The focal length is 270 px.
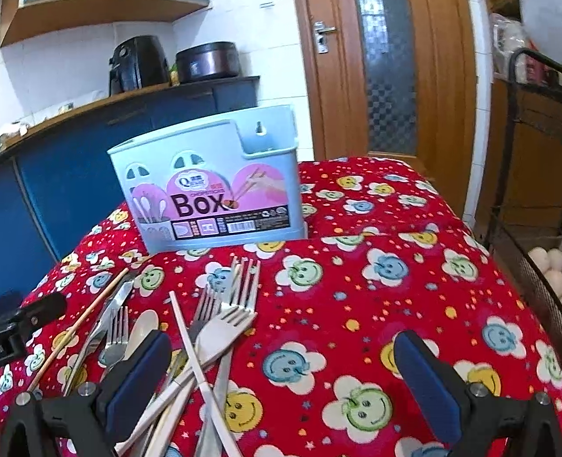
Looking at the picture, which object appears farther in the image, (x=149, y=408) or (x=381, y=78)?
(x=381, y=78)

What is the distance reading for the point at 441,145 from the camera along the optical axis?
1.161 meters

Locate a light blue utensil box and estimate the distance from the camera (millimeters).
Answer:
[209,196], 245 millimeters

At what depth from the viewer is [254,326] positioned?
0.189 metres

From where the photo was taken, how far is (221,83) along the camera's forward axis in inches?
42.47

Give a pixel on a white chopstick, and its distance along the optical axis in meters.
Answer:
(212, 402), 0.127 meters

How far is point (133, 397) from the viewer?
6.5cm

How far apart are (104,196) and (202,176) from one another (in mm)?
599

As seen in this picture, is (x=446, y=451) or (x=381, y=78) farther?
(x=381, y=78)

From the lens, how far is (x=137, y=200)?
255mm

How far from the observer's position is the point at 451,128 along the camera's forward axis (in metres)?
1.093

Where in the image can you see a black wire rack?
(552,302)

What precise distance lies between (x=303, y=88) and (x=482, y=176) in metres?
1.053

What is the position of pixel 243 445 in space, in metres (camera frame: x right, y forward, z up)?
(-0.021, 0.110, -0.117)

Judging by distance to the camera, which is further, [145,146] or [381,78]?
[381,78]

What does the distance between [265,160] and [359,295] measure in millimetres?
138

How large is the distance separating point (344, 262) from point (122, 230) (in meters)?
0.332

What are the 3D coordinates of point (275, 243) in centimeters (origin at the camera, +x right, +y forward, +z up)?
(-0.5, 25.8, -1.4)

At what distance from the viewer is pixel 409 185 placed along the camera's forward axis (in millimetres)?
365

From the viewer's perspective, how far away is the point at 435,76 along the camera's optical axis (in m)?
1.002
